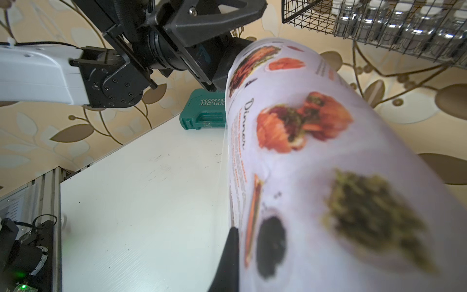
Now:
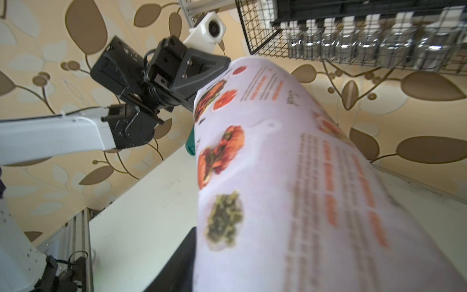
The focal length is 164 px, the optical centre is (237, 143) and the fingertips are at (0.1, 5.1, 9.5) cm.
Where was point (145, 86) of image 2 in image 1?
[142, 33]
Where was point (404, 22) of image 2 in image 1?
out of view
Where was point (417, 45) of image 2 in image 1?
out of view
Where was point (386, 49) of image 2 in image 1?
out of view
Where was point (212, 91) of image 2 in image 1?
[258, 55]
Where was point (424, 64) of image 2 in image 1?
out of view
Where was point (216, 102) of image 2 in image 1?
[271, 63]
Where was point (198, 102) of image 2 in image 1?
[238, 67]
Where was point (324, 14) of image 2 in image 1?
out of view
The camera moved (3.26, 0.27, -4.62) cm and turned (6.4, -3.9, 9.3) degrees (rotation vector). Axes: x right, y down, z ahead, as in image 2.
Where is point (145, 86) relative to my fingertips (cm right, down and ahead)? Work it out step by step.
Same point in image 1: (142, 33)
Lens distortion: small
Without the rotation = (142, 33) rotated by (-6.4, 3.9, -9.3) degrees = (148, 75)
Parallax in y = 75 − 86 = -11 px
Pixels from centre = 75 − 143 = -68 px
Depth = (focal length × move down − pixels from centre × move ahead) / parallax = (164 × 0.27 − (-68) × (-4.62)) / (-11) = (44.28 − 314.16) / (-11) = -269.88 / (-11) = 24.5 cm
Right of the camera ≈ -13.9 cm
Down from the camera ≈ -7.8 cm
Offset = (right, down, depth) − fingertips = (-13.9, -7.8, 24.5) − (0.1, 5.1, 9.5) = (-14.0, -12.9, 15.0) cm
Between the fingers? no
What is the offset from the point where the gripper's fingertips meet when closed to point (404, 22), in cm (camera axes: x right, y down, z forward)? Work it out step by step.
Same point in image 1: out of view, so can't triangulate
Estimated depth ≈ 15.9 cm
Right of the camera ≈ 16.3 cm
Down from the camera ≈ -11.0 cm
Offset = (right, down, depth) − fingertips = (16.3, -11.0, 15.9) − (0.1, 5.1, 9.5) = (16.2, -16.1, 6.4) cm
Between the fingers? no
